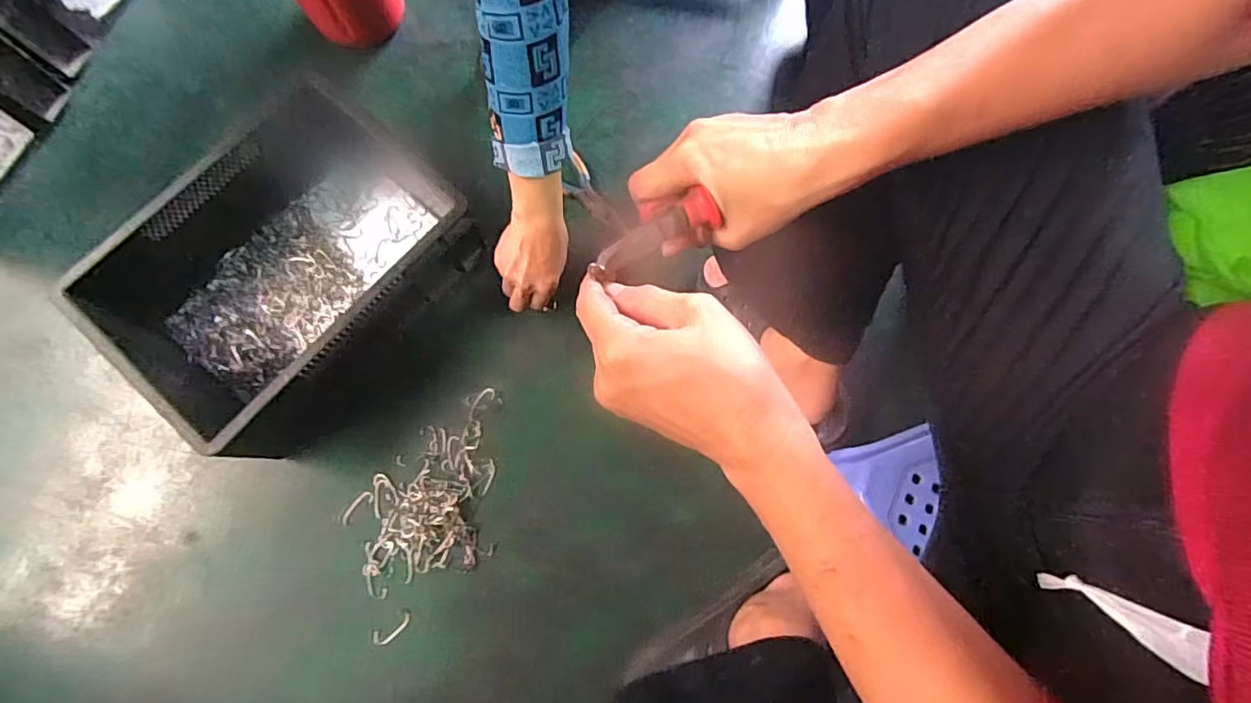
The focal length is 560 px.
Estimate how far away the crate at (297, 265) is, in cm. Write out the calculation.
Edge pixels: (145, 401), (421, 157)
True size ≈ 40.0 cm
Size in the image = √((421 − 145)² + (401 − 157)²) = 368 px
Distance = focal length × true size ÷ size in the image = 560 × 40.0 ÷ 368 = 60.9 cm
